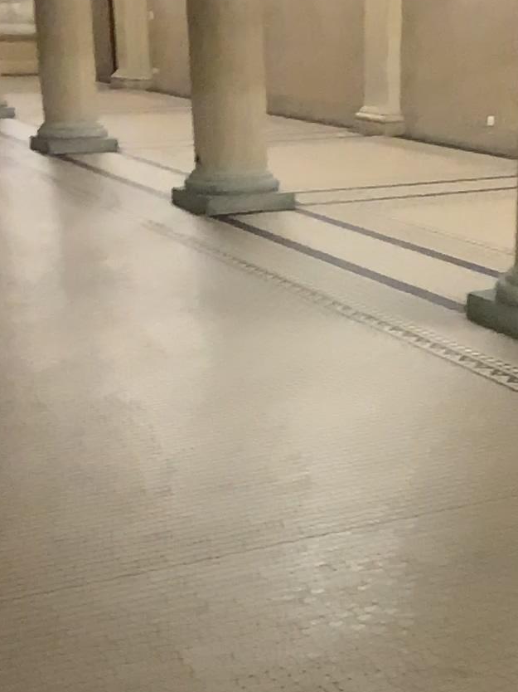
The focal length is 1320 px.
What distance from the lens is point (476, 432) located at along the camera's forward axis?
15.0 ft

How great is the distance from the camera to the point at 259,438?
455 cm

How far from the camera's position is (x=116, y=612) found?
3324 mm

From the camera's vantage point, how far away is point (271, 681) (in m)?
2.97

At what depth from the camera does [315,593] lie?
3401mm

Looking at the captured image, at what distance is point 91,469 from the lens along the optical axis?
4.29 metres

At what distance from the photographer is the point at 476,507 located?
155 inches
